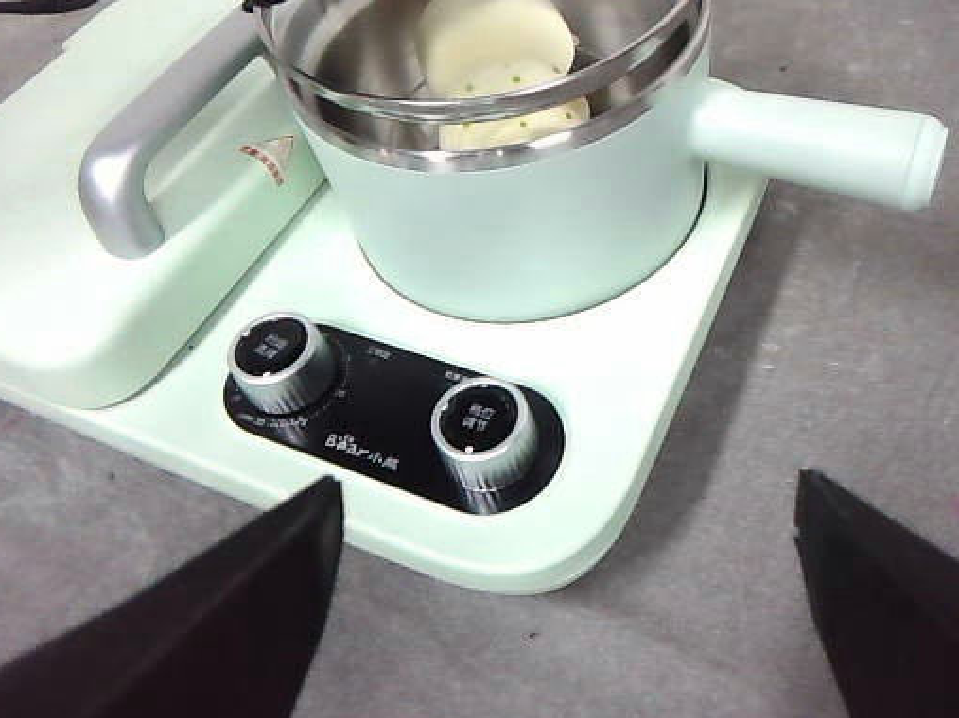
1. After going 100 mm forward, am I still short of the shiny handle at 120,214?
yes
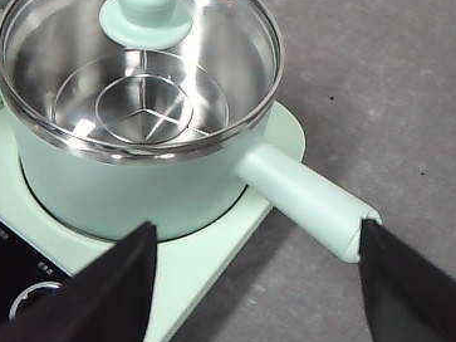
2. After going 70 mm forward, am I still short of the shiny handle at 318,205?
yes
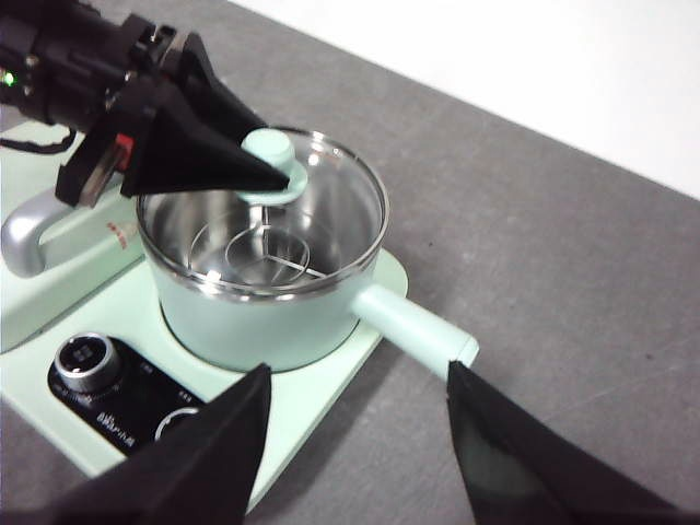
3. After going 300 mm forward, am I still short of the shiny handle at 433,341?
no
